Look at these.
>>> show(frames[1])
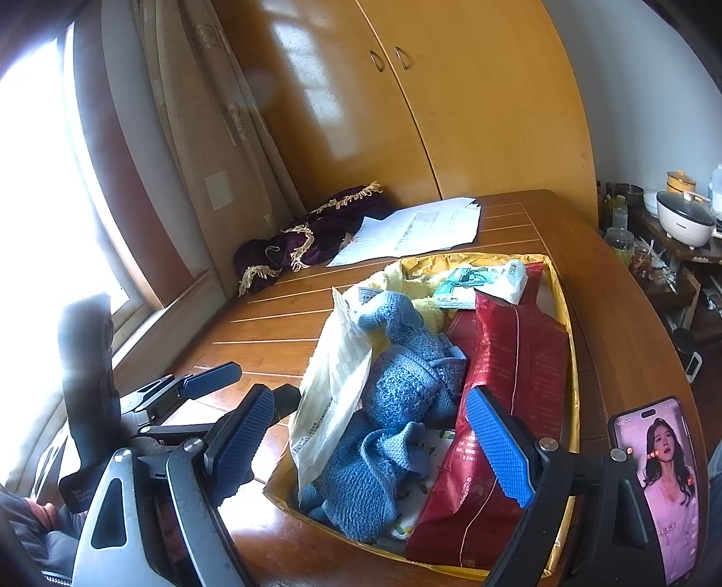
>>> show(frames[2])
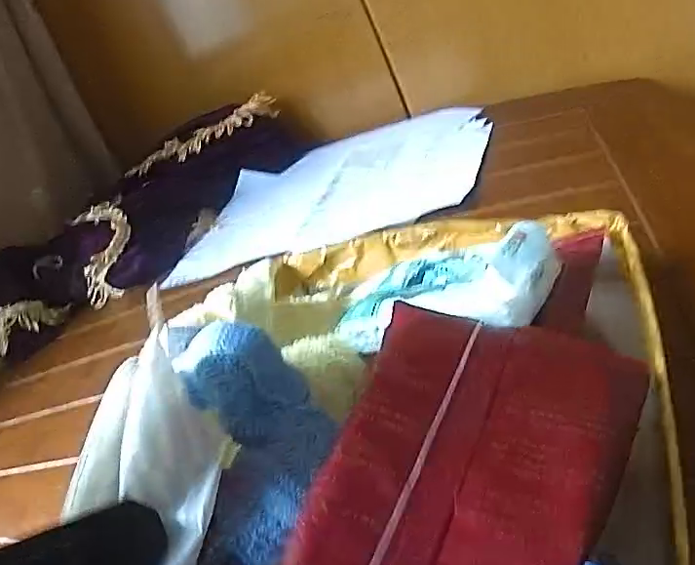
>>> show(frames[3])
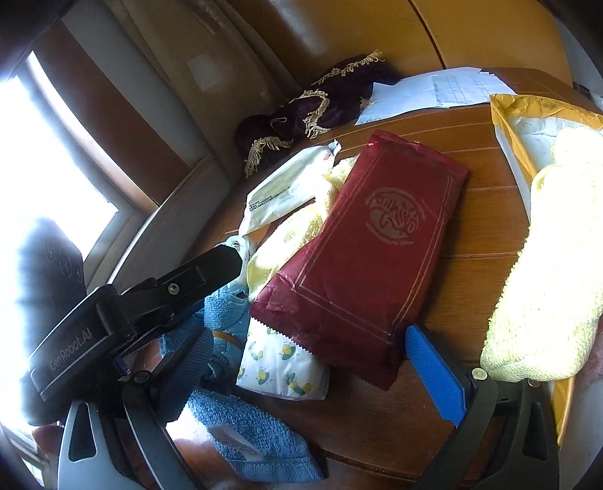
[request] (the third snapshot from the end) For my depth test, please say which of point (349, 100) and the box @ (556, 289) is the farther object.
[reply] point (349, 100)
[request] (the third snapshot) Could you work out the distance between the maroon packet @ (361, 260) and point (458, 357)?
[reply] 0.07 metres
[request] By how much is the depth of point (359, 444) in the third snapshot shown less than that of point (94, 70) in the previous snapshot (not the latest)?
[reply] 0.63 metres
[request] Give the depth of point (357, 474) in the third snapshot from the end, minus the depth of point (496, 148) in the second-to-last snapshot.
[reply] -0.37 metres
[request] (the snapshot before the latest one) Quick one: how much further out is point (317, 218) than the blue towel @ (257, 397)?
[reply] 0.32 metres
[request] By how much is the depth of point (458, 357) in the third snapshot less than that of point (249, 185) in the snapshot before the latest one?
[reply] 0.57 metres
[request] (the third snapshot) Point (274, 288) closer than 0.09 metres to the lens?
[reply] no
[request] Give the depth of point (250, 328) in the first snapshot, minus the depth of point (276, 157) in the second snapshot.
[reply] -0.24 metres
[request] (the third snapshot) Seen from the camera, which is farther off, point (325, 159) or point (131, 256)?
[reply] point (131, 256)
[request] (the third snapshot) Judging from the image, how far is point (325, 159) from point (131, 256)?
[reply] 0.32 metres
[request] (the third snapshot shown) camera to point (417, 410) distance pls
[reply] 0.08 metres
